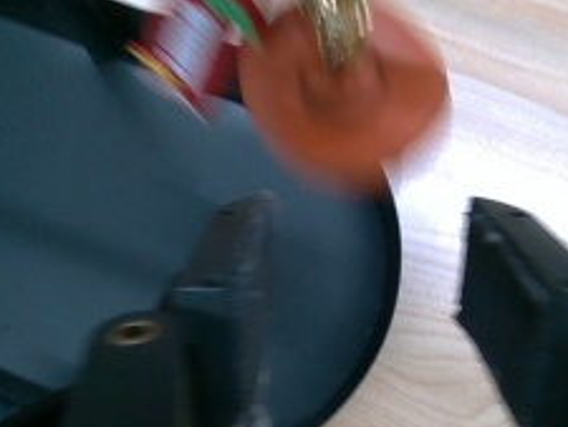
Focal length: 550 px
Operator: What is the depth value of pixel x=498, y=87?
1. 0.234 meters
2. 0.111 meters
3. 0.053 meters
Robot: 1
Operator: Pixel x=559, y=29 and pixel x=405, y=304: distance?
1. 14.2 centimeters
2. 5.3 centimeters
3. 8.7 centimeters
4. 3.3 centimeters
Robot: 1
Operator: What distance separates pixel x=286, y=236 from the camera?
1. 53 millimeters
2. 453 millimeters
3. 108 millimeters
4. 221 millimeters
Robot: 4
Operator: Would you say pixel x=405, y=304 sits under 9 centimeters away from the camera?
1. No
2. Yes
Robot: 1
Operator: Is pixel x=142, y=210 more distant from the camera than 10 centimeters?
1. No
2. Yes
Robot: 2
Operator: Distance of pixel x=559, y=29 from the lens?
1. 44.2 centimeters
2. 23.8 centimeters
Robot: 2
